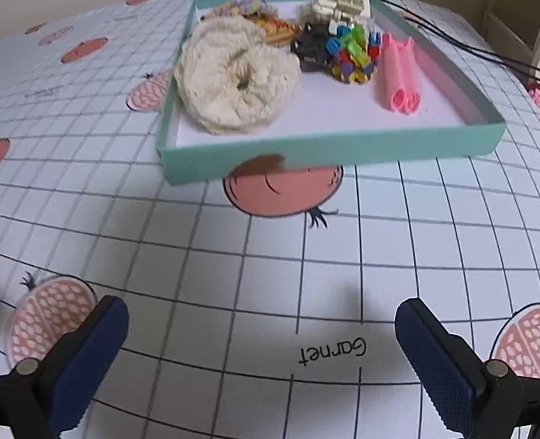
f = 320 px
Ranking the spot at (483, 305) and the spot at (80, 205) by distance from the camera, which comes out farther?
spot at (80, 205)

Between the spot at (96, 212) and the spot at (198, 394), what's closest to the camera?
spot at (198, 394)

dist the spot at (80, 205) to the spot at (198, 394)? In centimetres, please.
13.9

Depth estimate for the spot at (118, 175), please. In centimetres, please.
19.7

